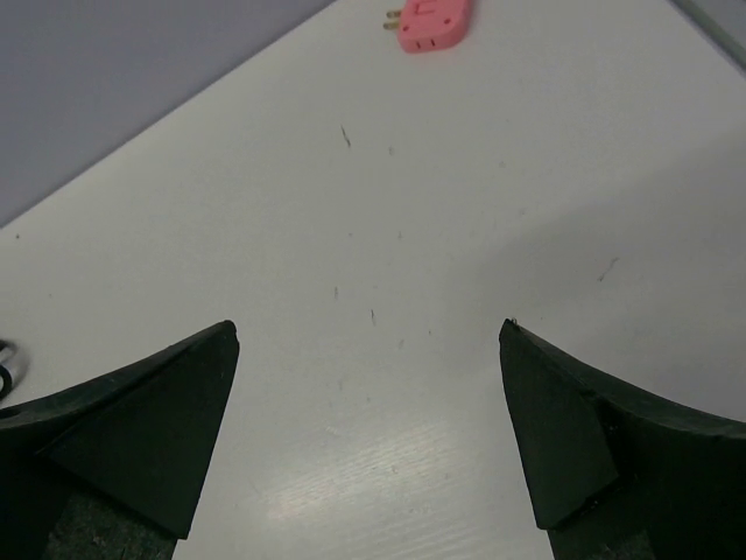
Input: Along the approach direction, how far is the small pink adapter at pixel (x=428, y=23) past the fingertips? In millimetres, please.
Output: around 312 mm
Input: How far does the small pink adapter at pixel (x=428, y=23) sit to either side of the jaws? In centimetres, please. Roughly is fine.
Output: right 4 cm
